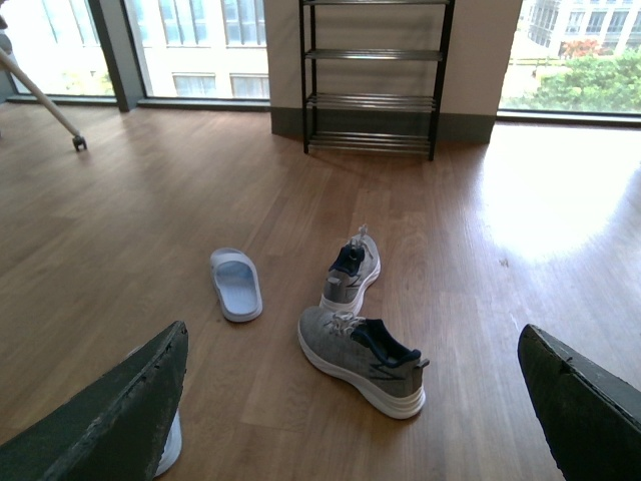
what is distance between the spot at (226, 92) and the spot at (73, 163)
Give it in meters. Answer in JSON.
Answer:
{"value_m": 0.93}
Under 1 m from the camera, the spot at (180, 104)? Answer in JSON.
Answer:
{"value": false}
Is it the case that the spot at (73, 163) lies farther from the camera than the spot at (226, 92)? Answer in JSON.
Answer:
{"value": false}
How far does the spot at (395, 370) lie from the point of view of this shot? Give it in meters. Answer in JSON.
Answer:
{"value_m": 0.60}
Which is closer to where the photo was taken from, the spot at (120, 66) or the spot at (203, 427)? Answer in JSON.
Answer:
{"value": "spot at (203, 427)"}
